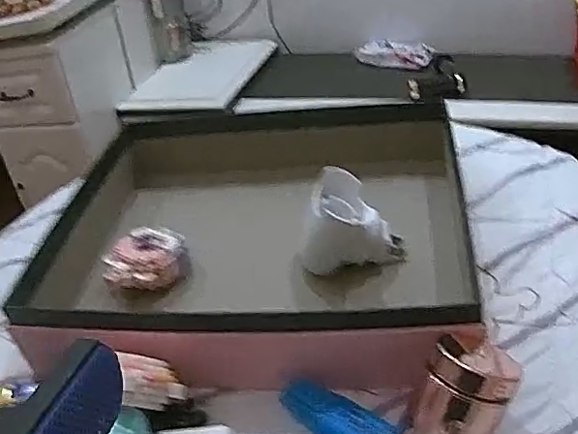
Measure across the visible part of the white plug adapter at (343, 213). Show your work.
Physical span ≈ 6.7 cm
Edges: (334, 167), (354, 268)
Apparent span = √((354 − 334)² + (268 − 167)²) = 103 px
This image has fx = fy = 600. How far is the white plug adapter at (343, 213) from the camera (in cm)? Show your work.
Distance from the camera = focal length × physical span ÷ apparent span = 600 × 6.7 ÷ 103 = 39.0 cm
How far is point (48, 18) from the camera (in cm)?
110.1
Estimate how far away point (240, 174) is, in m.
0.506
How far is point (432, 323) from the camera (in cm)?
29.0
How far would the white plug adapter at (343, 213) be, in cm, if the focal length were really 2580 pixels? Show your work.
Distance from the camera = focal length × physical span ÷ apparent span = 2580 × 6.7 ÷ 103 = 167.8 cm
